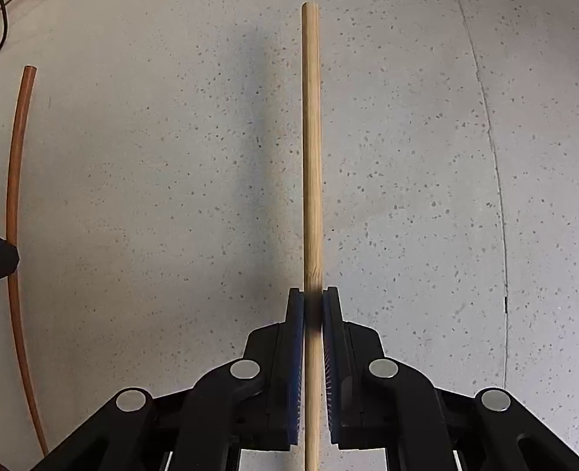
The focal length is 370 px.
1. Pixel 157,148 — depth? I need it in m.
I'd say 0.174 m.
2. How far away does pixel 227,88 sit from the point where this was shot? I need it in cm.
The camera is 16.3 cm from pixel 227,88.
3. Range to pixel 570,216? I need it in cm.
Maybe 12.1 cm.
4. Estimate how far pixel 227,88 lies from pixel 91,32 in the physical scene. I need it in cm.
Estimated: 12.9 cm.
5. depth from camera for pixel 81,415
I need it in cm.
Its depth is about 19.7 cm.
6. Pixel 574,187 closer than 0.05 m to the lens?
No.
